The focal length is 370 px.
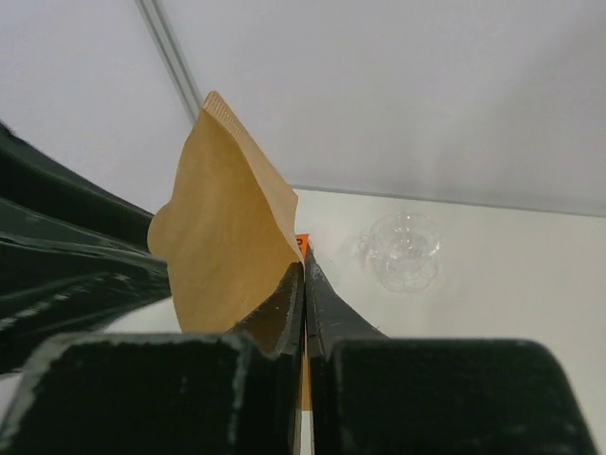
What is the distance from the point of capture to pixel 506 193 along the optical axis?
65.4cm

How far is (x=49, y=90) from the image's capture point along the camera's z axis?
0.56 metres

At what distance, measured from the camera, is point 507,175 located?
62.9 cm

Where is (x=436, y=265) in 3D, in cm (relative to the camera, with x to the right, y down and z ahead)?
(20.7, 5.8, 59.4)

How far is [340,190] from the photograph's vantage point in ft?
2.64

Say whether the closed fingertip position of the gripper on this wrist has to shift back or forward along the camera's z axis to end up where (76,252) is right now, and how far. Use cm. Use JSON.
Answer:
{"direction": "back", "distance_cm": 1.8}

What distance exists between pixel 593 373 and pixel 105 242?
533mm

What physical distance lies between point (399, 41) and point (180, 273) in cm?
53.4

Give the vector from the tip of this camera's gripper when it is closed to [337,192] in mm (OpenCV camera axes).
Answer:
(65, -94, 637)

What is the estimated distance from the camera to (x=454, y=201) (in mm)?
706

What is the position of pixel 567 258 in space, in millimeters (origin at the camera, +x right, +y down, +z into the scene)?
(391, 43, 550)

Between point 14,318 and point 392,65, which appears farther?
point 392,65

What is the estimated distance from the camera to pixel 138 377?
0.03m

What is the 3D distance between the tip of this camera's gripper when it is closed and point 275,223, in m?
0.03

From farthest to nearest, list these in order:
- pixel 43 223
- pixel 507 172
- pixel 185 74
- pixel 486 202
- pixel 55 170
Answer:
pixel 185 74 > pixel 486 202 > pixel 507 172 > pixel 55 170 > pixel 43 223

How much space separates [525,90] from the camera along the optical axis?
526 mm

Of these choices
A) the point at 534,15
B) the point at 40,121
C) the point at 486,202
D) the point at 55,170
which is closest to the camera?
the point at 55,170

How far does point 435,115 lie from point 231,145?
1.798ft

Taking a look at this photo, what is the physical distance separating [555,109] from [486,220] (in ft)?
0.65

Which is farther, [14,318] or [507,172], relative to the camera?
[507,172]

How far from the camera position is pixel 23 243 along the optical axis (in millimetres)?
120

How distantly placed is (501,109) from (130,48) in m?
0.64

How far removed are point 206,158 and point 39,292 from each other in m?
0.08

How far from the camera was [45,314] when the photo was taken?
138 millimetres

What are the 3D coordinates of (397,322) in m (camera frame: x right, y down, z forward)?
(0.131, 0.135, 0.537)

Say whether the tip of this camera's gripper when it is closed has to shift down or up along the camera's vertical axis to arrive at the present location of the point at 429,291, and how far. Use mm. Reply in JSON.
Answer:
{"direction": "down", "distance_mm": 77}

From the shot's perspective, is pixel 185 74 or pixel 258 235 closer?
pixel 258 235
